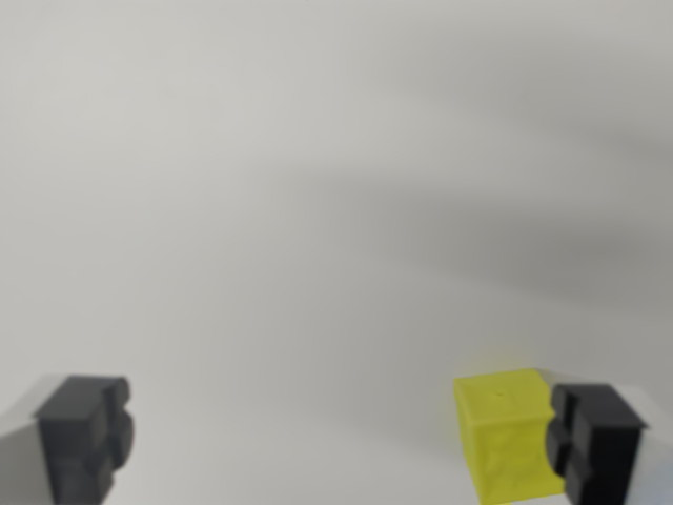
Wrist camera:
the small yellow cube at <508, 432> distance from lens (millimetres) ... 300
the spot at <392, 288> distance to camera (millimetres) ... 335
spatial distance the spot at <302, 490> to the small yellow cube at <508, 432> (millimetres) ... 156
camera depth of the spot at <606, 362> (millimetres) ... 345
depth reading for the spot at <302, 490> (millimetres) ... 374
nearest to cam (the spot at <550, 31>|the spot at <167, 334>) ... spot at <550, 31>
